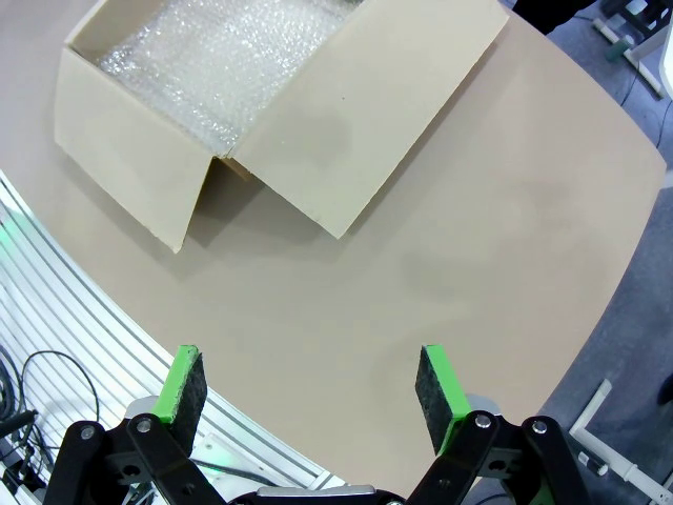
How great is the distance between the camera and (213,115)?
378 mm

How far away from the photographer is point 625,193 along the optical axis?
381 mm

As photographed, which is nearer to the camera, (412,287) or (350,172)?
(350,172)

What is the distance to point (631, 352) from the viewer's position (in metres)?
1.215

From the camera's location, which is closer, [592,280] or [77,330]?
[592,280]

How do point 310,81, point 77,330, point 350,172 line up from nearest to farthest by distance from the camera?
point 310,81 < point 350,172 < point 77,330

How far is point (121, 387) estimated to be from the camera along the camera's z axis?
52.9 cm

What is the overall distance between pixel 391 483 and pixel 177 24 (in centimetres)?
60.2

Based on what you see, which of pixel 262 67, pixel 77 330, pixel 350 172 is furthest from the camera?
pixel 77 330

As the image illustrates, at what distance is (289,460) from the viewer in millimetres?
524

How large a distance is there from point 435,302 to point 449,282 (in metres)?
0.025

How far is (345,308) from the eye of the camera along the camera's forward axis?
383mm

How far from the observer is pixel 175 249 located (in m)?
0.352

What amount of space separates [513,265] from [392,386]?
0.599 feet

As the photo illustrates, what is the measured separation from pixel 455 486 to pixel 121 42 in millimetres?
512

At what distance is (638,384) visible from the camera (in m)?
1.214

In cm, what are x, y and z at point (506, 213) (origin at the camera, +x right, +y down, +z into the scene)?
(18.3, -5.1, 38.2)

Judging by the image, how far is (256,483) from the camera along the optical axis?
51.4 centimetres

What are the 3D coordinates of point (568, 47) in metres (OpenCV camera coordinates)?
(0.971, -0.890, 1.214)

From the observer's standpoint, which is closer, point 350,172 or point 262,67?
point 350,172

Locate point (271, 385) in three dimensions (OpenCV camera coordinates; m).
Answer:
(-0.069, 0.132, 0.383)

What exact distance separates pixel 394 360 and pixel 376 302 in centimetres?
6.4

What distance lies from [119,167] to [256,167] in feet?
0.496
